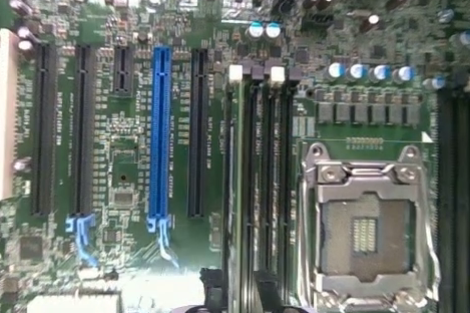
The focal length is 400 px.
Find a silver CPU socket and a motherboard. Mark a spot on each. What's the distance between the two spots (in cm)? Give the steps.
Silver CPU socket: at (367, 259), depth ~ 22.5 cm
Motherboard: at (303, 128), depth ~ 22.7 cm
Difference in the image plane ~ 8.3 cm
Depth difference = 22.7 - 22.5 = 0.2 cm
Distance = sqrt(difference in the image plane**2 + depth difference**2) = sqrt(8.3**2 + 0.2**2) = 8.3 cm
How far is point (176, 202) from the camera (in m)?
0.219
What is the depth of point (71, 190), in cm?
21.1
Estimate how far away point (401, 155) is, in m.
0.231
